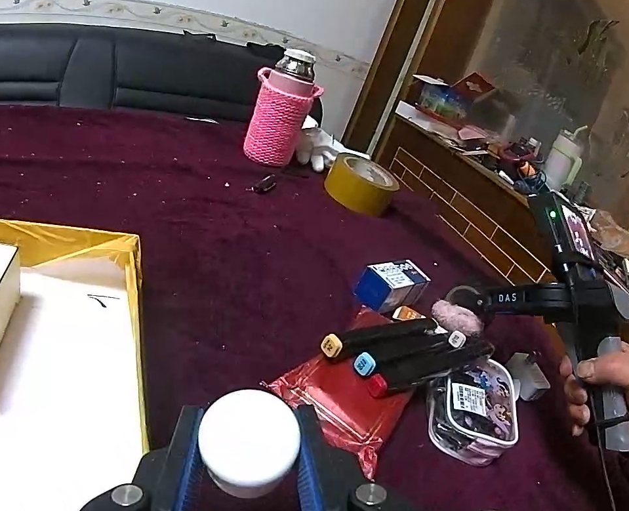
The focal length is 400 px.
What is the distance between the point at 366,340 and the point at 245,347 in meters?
0.084

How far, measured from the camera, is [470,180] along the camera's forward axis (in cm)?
121.7

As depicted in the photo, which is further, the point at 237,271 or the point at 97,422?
the point at 237,271

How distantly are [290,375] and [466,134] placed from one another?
1.426 metres

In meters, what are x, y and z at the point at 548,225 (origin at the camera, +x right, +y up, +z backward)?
(0.196, 0.031, -0.296)

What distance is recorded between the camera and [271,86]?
556 mm

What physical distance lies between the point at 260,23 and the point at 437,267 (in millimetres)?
1542

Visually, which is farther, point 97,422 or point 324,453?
point 97,422

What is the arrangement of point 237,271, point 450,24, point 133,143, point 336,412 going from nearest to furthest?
point 336,412 → point 237,271 → point 133,143 → point 450,24

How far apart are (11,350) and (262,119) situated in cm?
48.5

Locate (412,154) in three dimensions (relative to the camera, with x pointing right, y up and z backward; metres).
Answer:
(0.377, 0.385, -1.468)

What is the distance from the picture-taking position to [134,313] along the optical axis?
208 mm

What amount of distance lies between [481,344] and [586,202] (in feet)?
3.363

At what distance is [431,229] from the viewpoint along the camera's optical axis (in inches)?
24.93

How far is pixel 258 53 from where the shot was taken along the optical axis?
5.154ft

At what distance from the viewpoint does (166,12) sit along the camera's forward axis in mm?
1377

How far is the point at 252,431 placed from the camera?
0.099 meters

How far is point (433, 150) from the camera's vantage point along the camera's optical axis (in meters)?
1.375

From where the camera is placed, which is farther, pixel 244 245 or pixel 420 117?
pixel 420 117

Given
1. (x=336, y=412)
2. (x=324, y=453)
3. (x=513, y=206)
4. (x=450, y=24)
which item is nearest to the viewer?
(x=324, y=453)

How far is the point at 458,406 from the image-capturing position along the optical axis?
270mm

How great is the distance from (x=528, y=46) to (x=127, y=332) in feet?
5.445

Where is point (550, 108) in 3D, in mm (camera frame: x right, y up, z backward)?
(846, 538, -1183)
